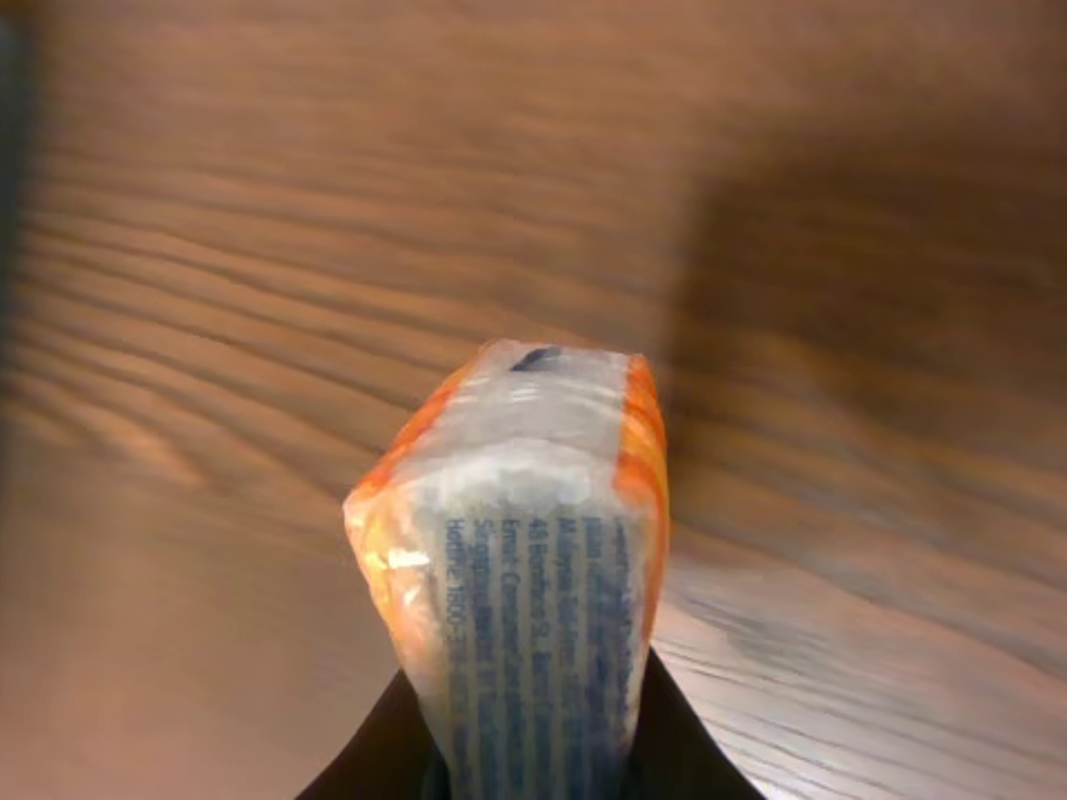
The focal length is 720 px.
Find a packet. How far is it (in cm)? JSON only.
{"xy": [525, 512], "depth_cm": 6.1}
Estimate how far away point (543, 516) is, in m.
0.060
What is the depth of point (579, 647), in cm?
6.2
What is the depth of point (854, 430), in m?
0.150
